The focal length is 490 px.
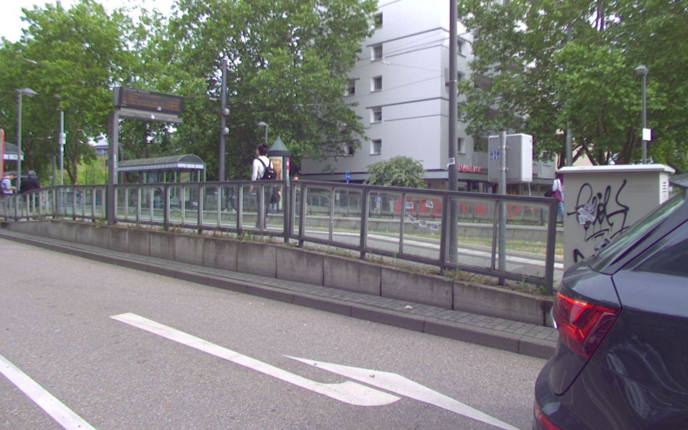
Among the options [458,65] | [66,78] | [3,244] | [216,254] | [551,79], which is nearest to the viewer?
[458,65]

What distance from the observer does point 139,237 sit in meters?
10.3

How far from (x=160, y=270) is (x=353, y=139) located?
37.4 meters

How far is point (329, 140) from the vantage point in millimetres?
39510

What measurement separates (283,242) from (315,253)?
1099 mm

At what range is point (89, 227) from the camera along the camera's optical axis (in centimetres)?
1206

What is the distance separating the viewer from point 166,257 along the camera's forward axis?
9.52 m

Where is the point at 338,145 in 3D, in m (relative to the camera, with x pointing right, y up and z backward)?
(-0.45, 6.43, -46.24)

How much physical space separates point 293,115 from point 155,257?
3278 cm

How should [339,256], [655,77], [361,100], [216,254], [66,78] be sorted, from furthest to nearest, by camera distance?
[361,100]
[66,78]
[655,77]
[216,254]
[339,256]

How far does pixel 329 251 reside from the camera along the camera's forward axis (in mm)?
6774

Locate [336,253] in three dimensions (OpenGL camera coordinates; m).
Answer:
(-0.09, -0.50, -6.61)

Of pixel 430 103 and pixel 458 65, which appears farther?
pixel 430 103

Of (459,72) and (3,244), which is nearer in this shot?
(459,72)

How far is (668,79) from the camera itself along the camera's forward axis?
25103mm

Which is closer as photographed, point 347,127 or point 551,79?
point 551,79

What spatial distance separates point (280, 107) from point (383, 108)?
350 inches

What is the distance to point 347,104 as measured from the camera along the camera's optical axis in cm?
4546

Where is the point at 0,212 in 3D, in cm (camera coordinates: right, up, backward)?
(-1238, 12, -1809)

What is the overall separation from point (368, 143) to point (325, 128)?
233 inches

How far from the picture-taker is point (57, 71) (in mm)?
37620

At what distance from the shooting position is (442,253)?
22.2ft

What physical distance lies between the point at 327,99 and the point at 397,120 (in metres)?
7.15
